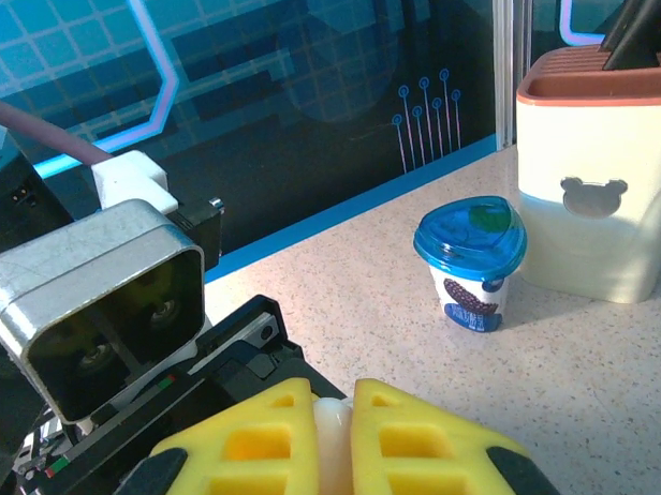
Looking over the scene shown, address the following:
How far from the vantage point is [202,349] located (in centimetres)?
15.1

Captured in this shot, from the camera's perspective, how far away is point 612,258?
1.225 ft

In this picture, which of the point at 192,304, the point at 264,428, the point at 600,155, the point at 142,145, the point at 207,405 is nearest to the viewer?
the point at 264,428

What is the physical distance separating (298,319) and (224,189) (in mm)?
237

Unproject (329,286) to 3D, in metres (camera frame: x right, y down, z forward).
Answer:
(-0.001, 0.049, 0.523)

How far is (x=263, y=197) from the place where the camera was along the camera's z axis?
2.095 feet

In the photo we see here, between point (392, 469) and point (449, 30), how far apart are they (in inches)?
27.24

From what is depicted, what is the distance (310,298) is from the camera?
515 mm

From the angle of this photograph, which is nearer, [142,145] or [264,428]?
[264,428]

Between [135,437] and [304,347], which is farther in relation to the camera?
[304,347]

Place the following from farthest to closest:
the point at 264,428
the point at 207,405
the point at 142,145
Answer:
the point at 142,145 → the point at 207,405 → the point at 264,428

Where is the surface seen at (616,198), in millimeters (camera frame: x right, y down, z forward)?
(232, -40, 338)

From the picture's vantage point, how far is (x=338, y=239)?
1.963ft

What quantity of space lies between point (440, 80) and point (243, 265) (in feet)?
1.38

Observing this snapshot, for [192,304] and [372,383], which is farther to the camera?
[192,304]

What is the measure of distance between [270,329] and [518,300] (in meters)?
0.34

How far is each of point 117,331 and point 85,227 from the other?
24 mm

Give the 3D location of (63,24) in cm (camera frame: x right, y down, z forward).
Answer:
(-28.9, -24.2, 44.9)

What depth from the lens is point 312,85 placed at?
0.58 meters

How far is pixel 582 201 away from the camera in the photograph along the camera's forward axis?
0.35m

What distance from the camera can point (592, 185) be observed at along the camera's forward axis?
34.2 cm

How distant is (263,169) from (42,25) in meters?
0.30

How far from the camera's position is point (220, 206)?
0.12m
